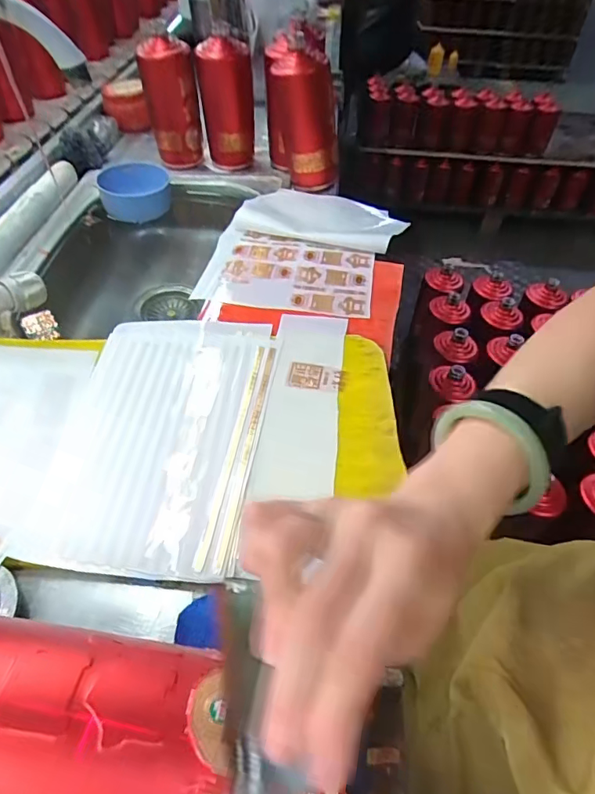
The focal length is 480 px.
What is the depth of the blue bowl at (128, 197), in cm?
74.6
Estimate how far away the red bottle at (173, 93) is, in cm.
75.9
